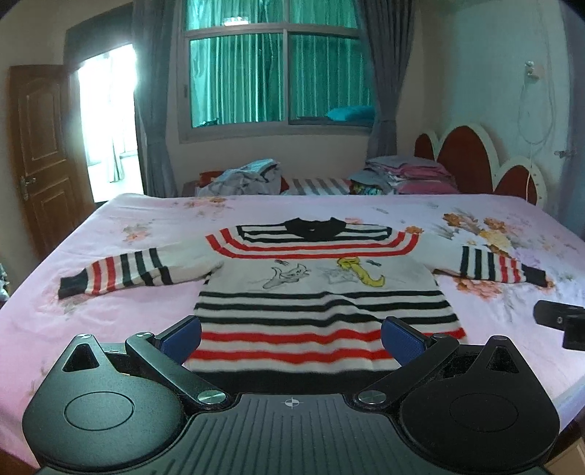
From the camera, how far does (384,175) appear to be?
4.997ft

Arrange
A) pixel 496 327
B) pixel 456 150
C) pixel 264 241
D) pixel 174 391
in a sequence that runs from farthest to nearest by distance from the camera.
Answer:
1. pixel 456 150
2. pixel 264 241
3. pixel 496 327
4. pixel 174 391

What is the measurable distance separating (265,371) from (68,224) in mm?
2445

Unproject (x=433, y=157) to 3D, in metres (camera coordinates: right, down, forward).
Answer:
(1.103, -0.764, 1.861)

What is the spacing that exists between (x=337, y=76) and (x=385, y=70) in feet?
1.515

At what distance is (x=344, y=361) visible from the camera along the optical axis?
33.7 cm

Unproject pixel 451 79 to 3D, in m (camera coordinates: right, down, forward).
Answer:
(1.206, -1.336, 1.519)

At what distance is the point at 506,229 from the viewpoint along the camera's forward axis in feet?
2.292

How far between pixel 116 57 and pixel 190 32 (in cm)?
198.5

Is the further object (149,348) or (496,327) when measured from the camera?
(496,327)

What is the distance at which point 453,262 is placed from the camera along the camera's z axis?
549 millimetres

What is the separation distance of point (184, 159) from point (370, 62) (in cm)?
171.2

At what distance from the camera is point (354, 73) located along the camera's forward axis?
2.050m

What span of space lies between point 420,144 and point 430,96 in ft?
1.536

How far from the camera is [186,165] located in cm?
202.0

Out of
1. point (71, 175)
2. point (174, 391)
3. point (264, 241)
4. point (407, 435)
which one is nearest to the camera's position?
point (407, 435)

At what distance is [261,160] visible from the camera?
1.844 metres

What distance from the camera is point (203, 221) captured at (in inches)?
28.56

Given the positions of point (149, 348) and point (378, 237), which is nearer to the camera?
point (149, 348)

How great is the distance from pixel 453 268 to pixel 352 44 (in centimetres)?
236.6

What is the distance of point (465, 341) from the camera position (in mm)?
343

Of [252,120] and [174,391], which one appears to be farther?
[252,120]

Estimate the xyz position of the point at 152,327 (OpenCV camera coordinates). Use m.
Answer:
(-0.224, 0.116, 0.381)
